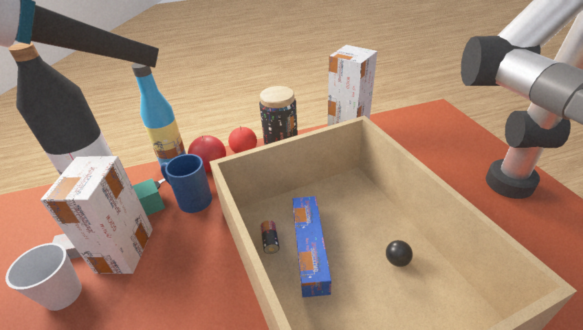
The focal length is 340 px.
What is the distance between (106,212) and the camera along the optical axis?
1.550 ft

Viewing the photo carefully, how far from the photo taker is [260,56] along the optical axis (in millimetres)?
2835

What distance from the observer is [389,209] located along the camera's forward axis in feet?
2.02

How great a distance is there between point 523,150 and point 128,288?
26.87 inches

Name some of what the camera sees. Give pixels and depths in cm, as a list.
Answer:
- box (100, 214): 45.9 cm
- ball (399, 253): 50.1 cm
- bottle (56, 111): 49.6 cm
- cup (40, 268): 50.6 cm

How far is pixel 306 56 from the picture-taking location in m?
2.78

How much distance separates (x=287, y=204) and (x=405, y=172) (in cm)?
21.9

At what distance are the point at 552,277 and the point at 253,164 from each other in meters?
0.43

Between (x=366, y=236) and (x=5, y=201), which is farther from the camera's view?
(x=5, y=201)

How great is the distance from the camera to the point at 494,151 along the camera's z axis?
2.402 ft

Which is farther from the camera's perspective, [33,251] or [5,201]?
[5,201]

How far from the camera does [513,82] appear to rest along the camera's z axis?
0.40m

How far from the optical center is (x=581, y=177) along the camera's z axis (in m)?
1.55

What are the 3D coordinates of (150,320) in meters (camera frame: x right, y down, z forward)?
(-0.199, 0.219, 0.482)

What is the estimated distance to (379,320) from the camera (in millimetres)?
462

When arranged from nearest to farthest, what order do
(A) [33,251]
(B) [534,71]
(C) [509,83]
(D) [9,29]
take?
1. (D) [9,29]
2. (B) [534,71]
3. (C) [509,83]
4. (A) [33,251]

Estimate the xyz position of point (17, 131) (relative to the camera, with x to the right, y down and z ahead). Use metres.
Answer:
(-1.689, -0.206, 2.098)

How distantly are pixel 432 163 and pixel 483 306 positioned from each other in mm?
315
